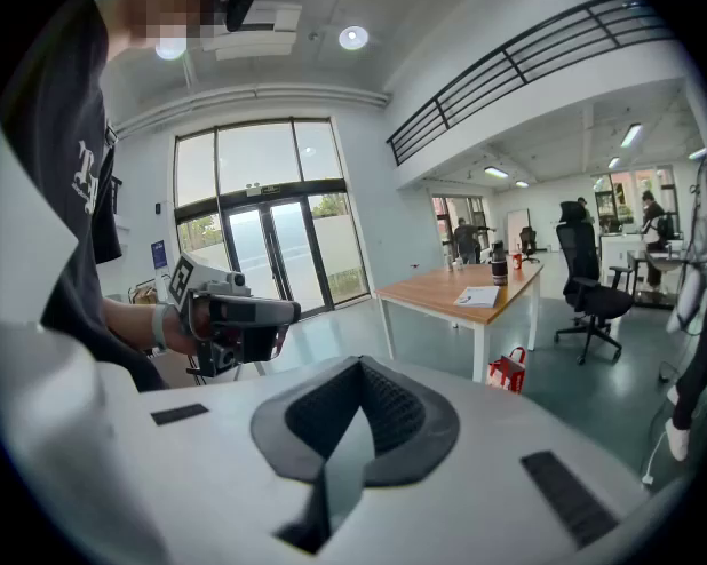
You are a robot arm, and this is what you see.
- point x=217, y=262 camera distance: 2.77 m
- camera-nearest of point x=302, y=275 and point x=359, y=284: point x=302, y=275
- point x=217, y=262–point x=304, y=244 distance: 1.72 m
